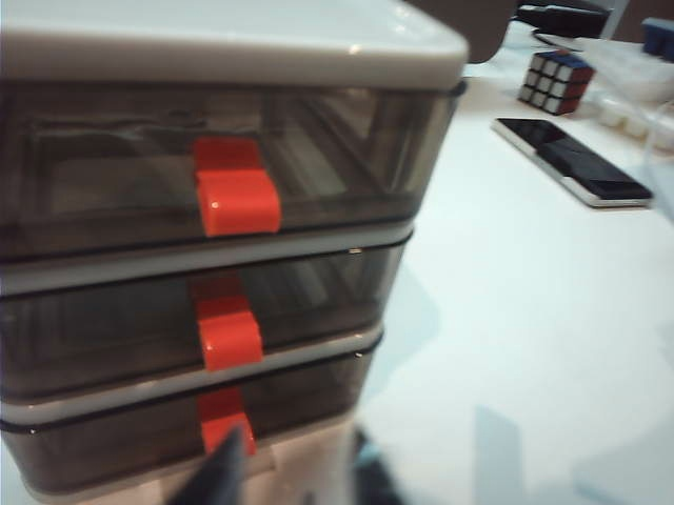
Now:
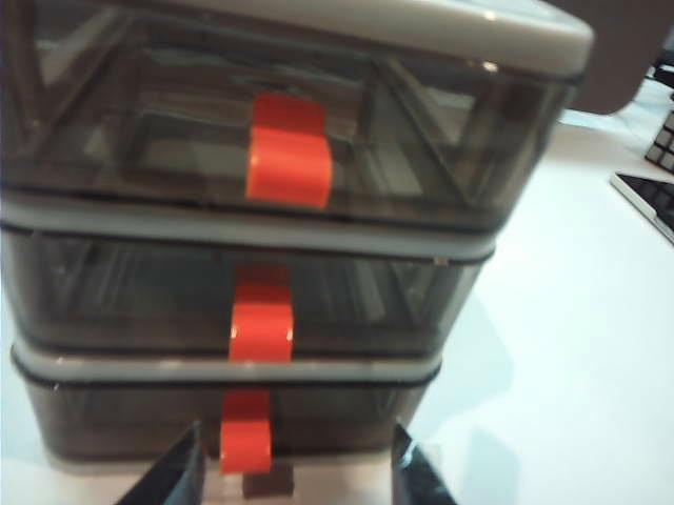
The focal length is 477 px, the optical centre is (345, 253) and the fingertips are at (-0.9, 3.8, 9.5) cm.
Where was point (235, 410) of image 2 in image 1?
[211, 410]
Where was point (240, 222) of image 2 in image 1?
[194, 251]
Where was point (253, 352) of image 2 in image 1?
[228, 359]
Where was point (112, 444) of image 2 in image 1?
[97, 468]
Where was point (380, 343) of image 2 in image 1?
[330, 324]
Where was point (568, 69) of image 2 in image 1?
[451, 82]
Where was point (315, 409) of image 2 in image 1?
[282, 391]
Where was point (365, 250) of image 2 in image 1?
[308, 252]
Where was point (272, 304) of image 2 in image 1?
[234, 314]
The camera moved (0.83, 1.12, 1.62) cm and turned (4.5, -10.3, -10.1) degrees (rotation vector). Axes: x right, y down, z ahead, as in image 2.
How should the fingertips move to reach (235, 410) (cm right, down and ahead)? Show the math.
Same point in image 1: (211, 410)
Lens distortion: small
Corrected for the turn = (211, 410) rotated by (-4.5, 10.3, 10.1) degrees = (269, 427)
Parallax in x = 269 − 235 = 34 px
Pixels from centre = 269 − 345 = -76 px
Depth = (focal length × move right − pixels from centre × move ahead) ÷ parallax = (477 × 0.83 − (-76) × 1.62) ÷ 34 = (395.91 − (-123.12)) ÷ 34 = 519.03 ÷ 34 = 15.3 cm
Right of the camera = (x − centre x) × depth ÷ focal length = (235 − 345) × 15.3 ÷ 477 = -3.5 cm
Down from the camera = (y − centre y) × depth ÷ focal length = (410 − 253) × 15.3 ÷ 477 = 5.0 cm
Offset = (right, down, depth) − fingertips = (-3.5, 5.0, 15.3) − (-0.9, 3.8, 9.5) = (-2.6, 1.2, 5.8) cm
Between the fingers? no
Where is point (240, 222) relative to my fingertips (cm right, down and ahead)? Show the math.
Same point in image 1: (194, 251)
Lens distortion: small
Corrected for the turn = (194, 251) rotated by (-4.5, 10.3, 10.1) degrees = (283, 270)
Parallax in y = 270 − 222 = 48 px
Pixels from centre = 270 − 253 = 17 px
Depth = (focal length × move down − pixels from centre × move ahead) ÷ parallax = (477 × 1.12 − 17 × 1.62) ÷ 48 = (534.24 − 27.54) ÷ 48 = 506.7 ÷ 48 = 10.6 cm
Right of the camera = (x − centre x) × depth ÷ focal length = (240 − 345) × 10.6 ÷ 477 = -2.3 cm
Down from the camera = (y − centre y) × depth ÷ focal length = (222 − 253) × 10.6 ÷ 477 = -0.7 cm
Offset = (right, down, depth) − fingertips = (-2.3, -0.7, 10.6) − (-0.9, 3.8, 9.5) = (-1.4, -4.5, 1.1) cm
Between the fingers? no
